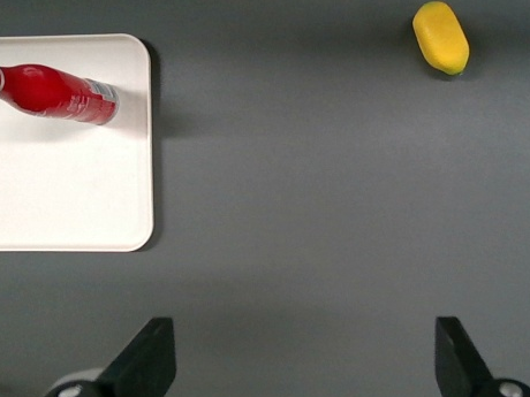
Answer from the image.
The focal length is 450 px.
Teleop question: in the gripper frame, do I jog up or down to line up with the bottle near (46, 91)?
up
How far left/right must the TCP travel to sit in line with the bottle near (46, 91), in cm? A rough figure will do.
26 centimeters left
